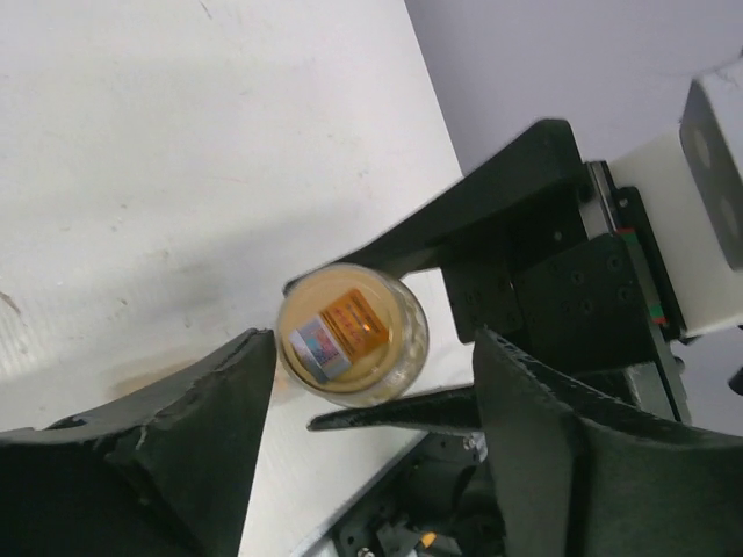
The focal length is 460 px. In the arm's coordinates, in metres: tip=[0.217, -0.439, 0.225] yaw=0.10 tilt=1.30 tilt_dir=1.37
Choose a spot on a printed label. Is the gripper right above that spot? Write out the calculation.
Printed label: pixel (346, 330)
Going straight down, the gripper lands at: (372, 338)
Offset right in the picture ≈ -0.018 m
Offset up in the picture ≈ -0.001 m
Picture right, in the arm's axes = (cos(yaw), sin(yaw)) = (cos(0.10), sin(0.10)) = (0.995, 0.100)
Picture up, in the arm's axes = (-sin(yaw), cos(yaw)) = (-0.100, 0.995)
Move = offset right * picture right + offset up * picture up = -0.018 * (0.995, 0.100) + (-0.001) * (-0.100, 0.995) = (-0.018, -0.003) m
New position = tip + move = (0.217, -0.439) + (-0.018, -0.003) = (0.199, -0.442) m
Distance to move = sqrt((-0.018)^2 + (-0.003)^2) = 0.018 m
Lined up (within 0.02 m)? 0.018 < 0.02, so yes
